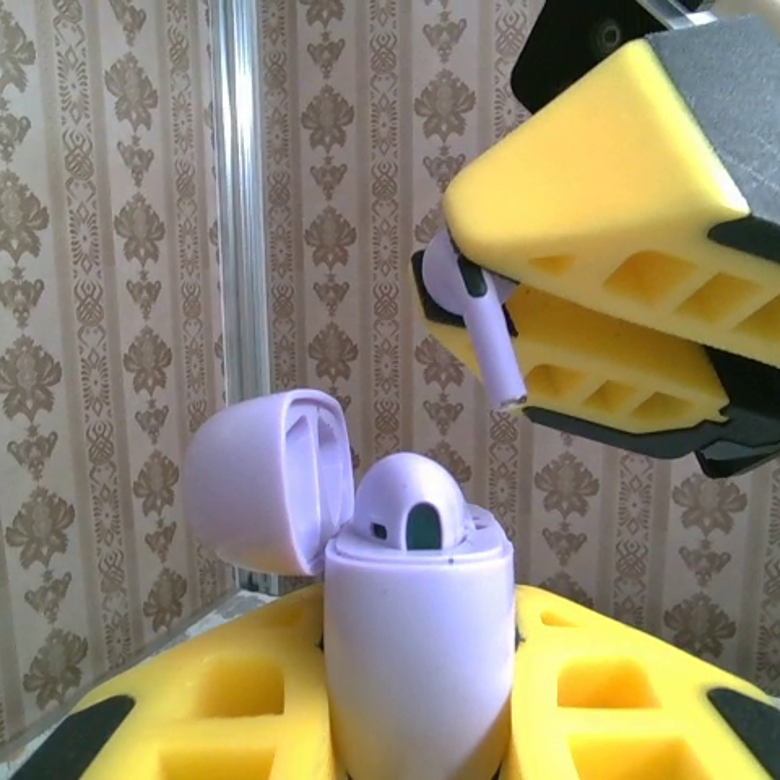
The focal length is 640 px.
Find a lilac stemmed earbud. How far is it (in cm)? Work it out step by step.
Pixel: (472, 293)
Opposite edges: (440, 233), (526, 386)
Size in pixels = √((526 - 440)² + (386 - 233)²) = 176 px
Real size ≈ 2.8 cm
Depth = focal length · real size / size in pixels = 640 · 2.8 / 176 = 10.2 cm
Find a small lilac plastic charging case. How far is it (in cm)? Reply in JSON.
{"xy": [413, 559], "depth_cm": 5.8}
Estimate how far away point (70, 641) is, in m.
0.595
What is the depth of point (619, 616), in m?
0.679
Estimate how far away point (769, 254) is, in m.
0.085
